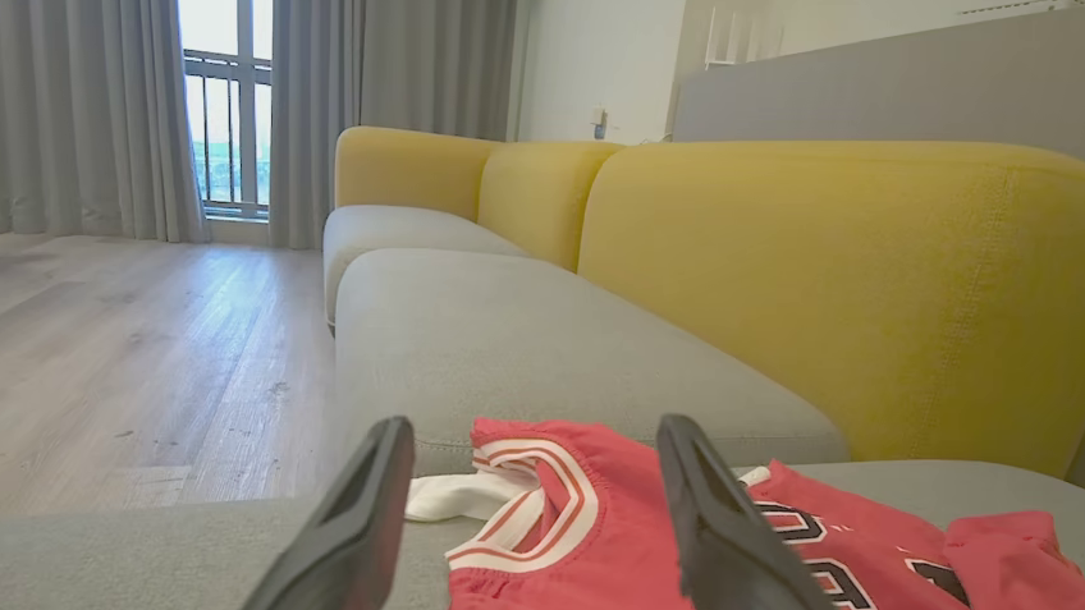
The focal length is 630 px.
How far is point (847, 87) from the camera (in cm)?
121.9
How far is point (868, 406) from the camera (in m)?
0.76
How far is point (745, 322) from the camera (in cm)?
98.9
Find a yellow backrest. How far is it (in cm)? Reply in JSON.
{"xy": [909, 273], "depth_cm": 71.8}
